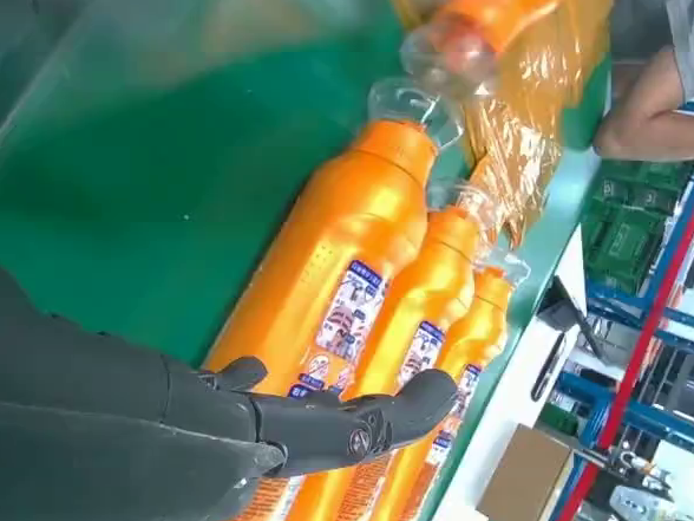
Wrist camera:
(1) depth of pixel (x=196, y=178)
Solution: approx. 24.7 centimeters
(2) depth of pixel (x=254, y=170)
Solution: approx. 27.6 centimeters
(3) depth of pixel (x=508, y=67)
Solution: approx. 46.6 centimeters
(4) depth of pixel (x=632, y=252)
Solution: approx. 244.3 centimeters
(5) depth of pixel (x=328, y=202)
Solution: approx. 27.3 centimeters
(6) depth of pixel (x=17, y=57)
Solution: approx. 16.8 centimeters
